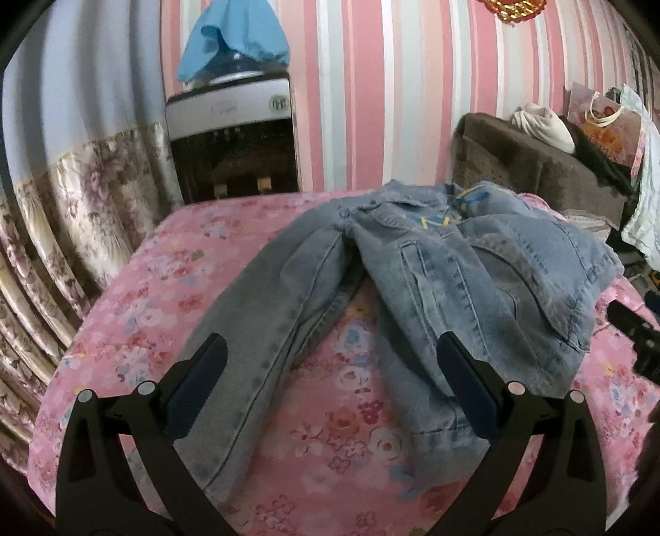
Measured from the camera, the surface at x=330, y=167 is 37.5 inches away.
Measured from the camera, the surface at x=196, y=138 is 21.5 inches away.
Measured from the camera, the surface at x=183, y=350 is 7.8 inches away.
